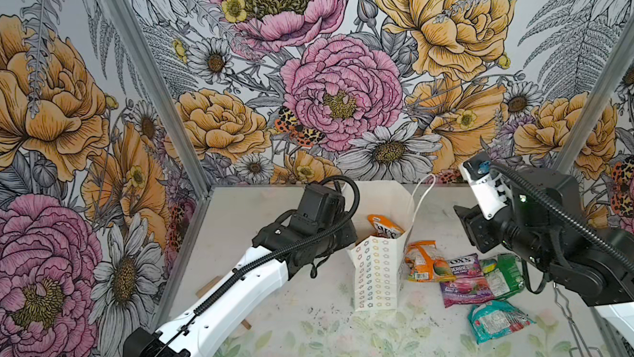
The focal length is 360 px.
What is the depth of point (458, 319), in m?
0.94
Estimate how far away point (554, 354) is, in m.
0.88
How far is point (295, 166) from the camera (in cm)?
121.8
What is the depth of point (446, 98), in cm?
102.8
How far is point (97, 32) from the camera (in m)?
0.78
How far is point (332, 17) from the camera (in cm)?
86.6
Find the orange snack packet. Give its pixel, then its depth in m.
(424, 262), 0.978 m
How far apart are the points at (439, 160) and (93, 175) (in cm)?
92.5
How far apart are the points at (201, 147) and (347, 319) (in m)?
0.71
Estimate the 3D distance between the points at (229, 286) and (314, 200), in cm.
18.9
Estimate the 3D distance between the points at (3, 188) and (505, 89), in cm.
109.7
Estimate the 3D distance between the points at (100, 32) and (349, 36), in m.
0.55
